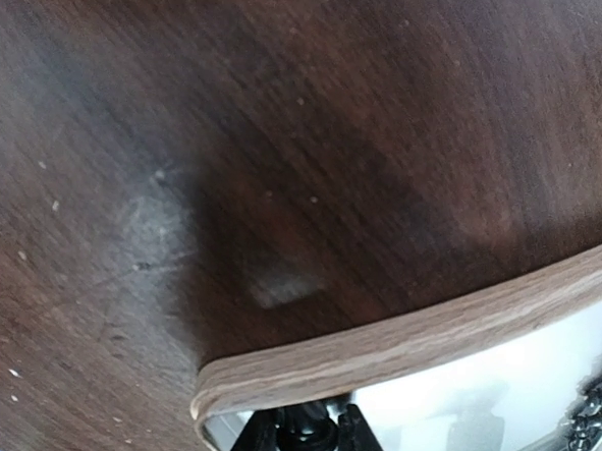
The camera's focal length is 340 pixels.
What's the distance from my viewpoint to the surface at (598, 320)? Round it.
Around 0.09 m.

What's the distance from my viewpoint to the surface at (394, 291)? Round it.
Around 0.08 m.

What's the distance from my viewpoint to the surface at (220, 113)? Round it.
Around 0.06 m.

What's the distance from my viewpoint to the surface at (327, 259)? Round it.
Around 0.07 m.

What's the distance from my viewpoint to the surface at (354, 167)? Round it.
Around 0.06 m.

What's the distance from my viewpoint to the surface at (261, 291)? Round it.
Around 0.07 m.

